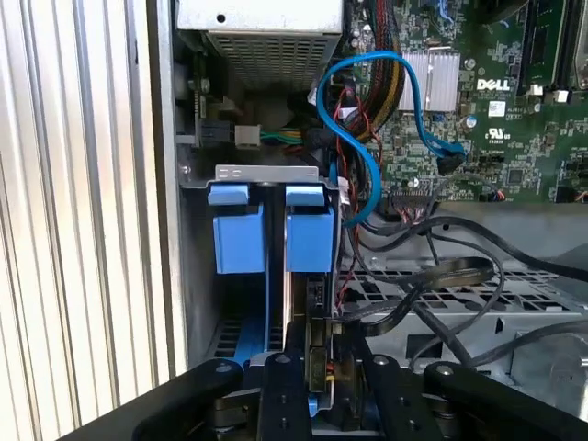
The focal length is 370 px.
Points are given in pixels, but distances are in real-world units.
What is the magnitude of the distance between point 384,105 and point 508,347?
0.557ft

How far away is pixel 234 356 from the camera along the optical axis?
0.220m

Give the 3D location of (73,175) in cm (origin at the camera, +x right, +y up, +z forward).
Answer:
(-18.4, 4.2, 30.3)

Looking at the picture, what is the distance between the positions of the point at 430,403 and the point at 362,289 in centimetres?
17.6

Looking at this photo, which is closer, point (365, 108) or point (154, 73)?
point (154, 73)

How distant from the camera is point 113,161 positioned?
0.993 ft

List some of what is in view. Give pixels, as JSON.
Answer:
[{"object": "blue disk wire", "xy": [354, 139]}]

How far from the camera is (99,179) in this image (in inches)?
11.99

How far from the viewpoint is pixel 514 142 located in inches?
11.61

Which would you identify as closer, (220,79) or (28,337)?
(220,79)

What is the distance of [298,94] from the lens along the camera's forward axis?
0.270 metres

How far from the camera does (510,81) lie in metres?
0.284

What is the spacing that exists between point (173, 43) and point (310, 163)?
0.130 metres

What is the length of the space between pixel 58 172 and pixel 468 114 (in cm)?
33.9

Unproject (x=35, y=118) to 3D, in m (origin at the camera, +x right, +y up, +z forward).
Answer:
(-0.210, 0.087, 0.293)

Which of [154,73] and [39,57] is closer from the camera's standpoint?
[154,73]

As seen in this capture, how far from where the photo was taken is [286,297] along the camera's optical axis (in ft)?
0.573

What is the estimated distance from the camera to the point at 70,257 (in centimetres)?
31.5
